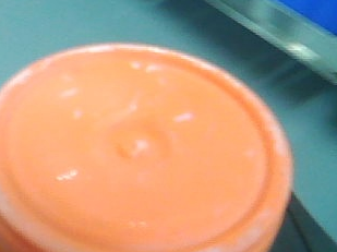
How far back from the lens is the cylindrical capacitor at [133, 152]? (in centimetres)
9.1

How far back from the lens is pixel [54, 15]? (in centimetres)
183.5

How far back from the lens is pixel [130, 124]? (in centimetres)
9.5

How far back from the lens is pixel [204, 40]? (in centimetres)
181.9

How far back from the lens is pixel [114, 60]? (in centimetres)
10.5

